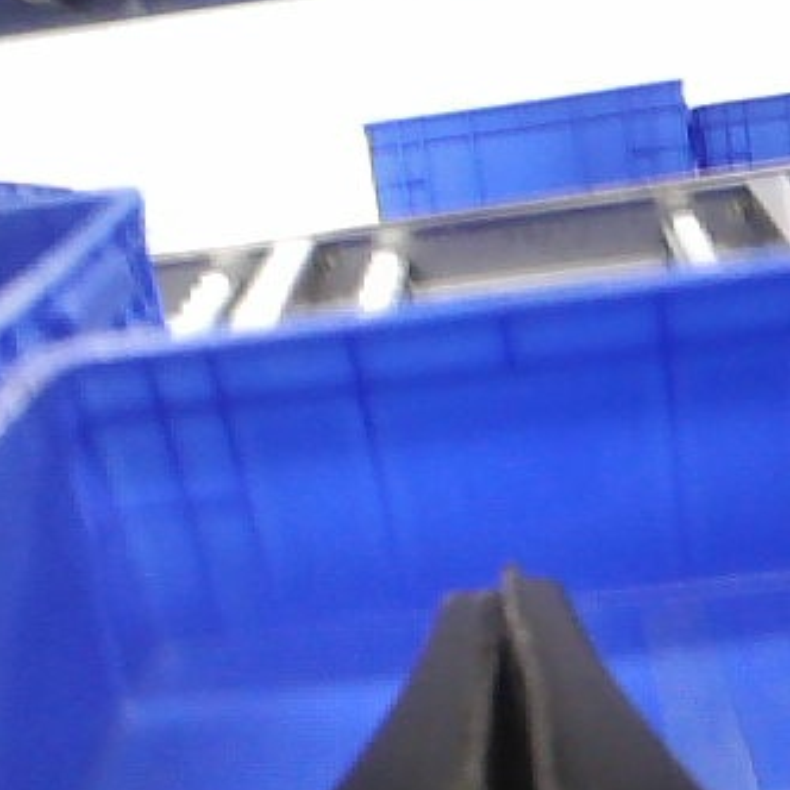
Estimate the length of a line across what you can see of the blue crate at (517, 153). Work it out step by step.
True size ≈ 42.2 cm
Edge pixels: (375, 172), (686, 128)
Size in the image = √((686 - 375)² + (172 - 128)²) = 314 px
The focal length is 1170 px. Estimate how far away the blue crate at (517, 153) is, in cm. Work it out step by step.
Distance from the camera = focal length · true size / size in the image = 1170 · 42.2 / 314 = 157.2 cm
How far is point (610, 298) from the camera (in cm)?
51.7
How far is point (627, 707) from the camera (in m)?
0.089
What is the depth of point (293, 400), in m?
0.538
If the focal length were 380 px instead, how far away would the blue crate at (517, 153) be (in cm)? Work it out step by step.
Distance from the camera = focal length · true size / size in the image = 380 · 42.2 / 314 = 51.1 cm
